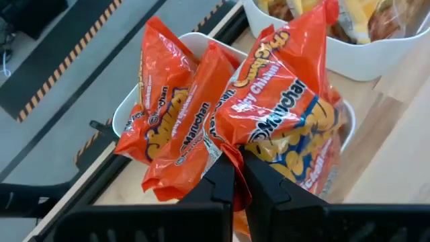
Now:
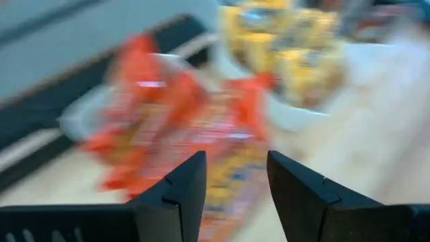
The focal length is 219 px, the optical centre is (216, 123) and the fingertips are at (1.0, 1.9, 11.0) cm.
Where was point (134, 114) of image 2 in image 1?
[159, 107]
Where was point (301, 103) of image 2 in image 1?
[368, 37]
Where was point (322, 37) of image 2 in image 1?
out of view
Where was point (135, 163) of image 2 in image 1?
[172, 155]
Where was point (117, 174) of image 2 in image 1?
[153, 171]
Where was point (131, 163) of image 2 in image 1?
[167, 156]
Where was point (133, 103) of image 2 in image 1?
[158, 95]
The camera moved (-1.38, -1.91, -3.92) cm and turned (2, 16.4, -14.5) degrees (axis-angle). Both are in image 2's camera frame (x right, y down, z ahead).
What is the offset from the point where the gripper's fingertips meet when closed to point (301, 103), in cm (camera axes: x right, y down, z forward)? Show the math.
Same point in image 1: (368, 37)
Lens distortion: small
Corrected for the turn = (368, 37) rotated by (-2, -16.4, 14.5) degrees = (301, 84)
Disparity in y = 84 - 103 = -19 px
Pixels from centre = 84 - 123 = -39 px
Depth = (focal length × move down - pixels from centre × move ahead) / disparity = (219 × (-1.91) - (-39) × (-3.92)) / (-19) = (-418.29 - 152.88) / (-19) = -571.17 / (-19) = 30.1 cm
Right of the camera = (x - centre x) × depth / focal length = (301 - 216) × 30.1 / 219 = 11.7 cm
Down from the camera = (y - centre y) × depth / focal length = (103 - 123) × 30.1 / 219 = -2.7 cm
From the fingertips = (right, down, depth) - fingertips = (11.7, -2.7, 30.1) - (1.0, 1.9, 11.0) = (10.7, -4.6, 19.1) cm
Would closing now pinch that exact spot? no
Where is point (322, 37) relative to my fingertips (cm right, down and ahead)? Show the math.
Same point in image 1: out of view, so can't triangulate
Depth by eye ≈ 29.1 cm
Right of the camera ≈ 14.3 cm
Down from the camera ≈ -11.6 cm
From the fingertips = (right, down, depth) - fingertips = (14.3, -11.6, 29.1) - (1.0, 1.9, 11.0) = (13.3, -13.5, 18.1) cm
Would closing now pinch that exact spot? no
